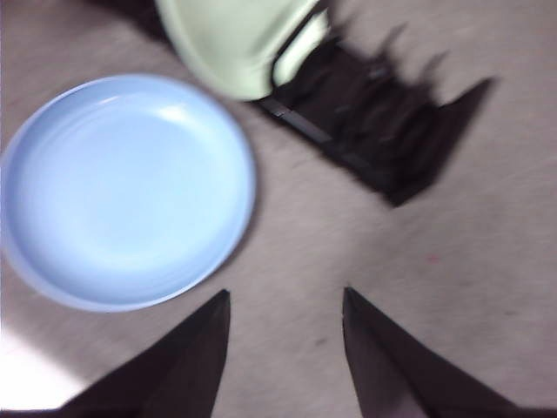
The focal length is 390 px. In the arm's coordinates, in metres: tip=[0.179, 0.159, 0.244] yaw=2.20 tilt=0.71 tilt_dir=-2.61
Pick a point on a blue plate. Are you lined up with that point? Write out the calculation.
Blue plate: pixel (125, 187)
Going straight down, the gripper lands at: (261, 329)
Gap right in the image ~ -0.124 m
Gap up in the image ~ 0.118 m
Image right, in the arm's axes = (cos(yaw), sin(yaw)) = (cos(2.20), sin(2.20)) = (-0.589, 0.808)
Image up, in the arm's axes = (-sin(yaw), cos(yaw)) = (-0.808, -0.589)
Move = gap right * image right + gap up * image up = -0.124 * (-0.589, 0.808) + 0.118 * (-0.808, -0.589) = (-0.022, -0.170) m
Goal = tip + move = (0.179, 0.159) + (-0.022, -0.170) = (0.157, -0.011) m
Length of the move = sqrt((-0.022)**2 + (-0.170)**2) = 0.171 m
Lined up (within 0.02 m)? 0.171 >= 0.02, so no
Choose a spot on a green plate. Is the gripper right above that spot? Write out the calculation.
Green plate: pixel (235, 39)
Going straight down, the gripper lands at: (261, 329)
Gap right in the image ~ -0.034 m
Gap up in the image ~ 0.246 m
Image right, in the arm's axes = (cos(yaw), sin(yaw)) = (cos(2.20), sin(2.20)) = (-0.589, 0.808)
Image up, in the arm's axes = (-sin(yaw), cos(yaw)) = (-0.808, -0.589)
Move = gap right * image right + gap up * image up = -0.034 * (-0.589, 0.808) + 0.246 * (-0.808, -0.589) = (-0.179, -0.172) m
Goal = tip + move = (0.179, 0.159) + (-0.179, -0.172) = (0.000, -0.013) m
Length of the move = sqrt((-0.179)**2 + (-0.172)**2) = 0.248 m
Lined up (within 0.02 m)? 0.248 >= 0.02, so no
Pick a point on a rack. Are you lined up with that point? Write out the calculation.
Rack: pixel (374, 131)
Going straight down, the gripper lands at: (261, 329)
Gap right in the image ~ 0.105 m
Gap up in the image ~ 0.190 m
Image right, in the arm's axes = (cos(yaw), sin(yaw)) = (cos(2.20), sin(2.20)) = (-0.589, 0.808)
Image up, in the arm's axes = (-sin(yaw), cos(yaw)) = (-0.808, -0.589)
Move = gap right * image right + gap up * image up = 0.105 * (-0.589, 0.808) + 0.190 * (-0.808, -0.589) = (-0.215, -0.027) m
Goal = tip + move = (0.179, 0.159) + (-0.215, -0.027) = (-0.036, 0.132) m
Length of the move = sqrt((-0.215)**2 + (-0.027)**2) = 0.217 m
Lined up (within 0.02 m)? 0.217 >= 0.02, so no
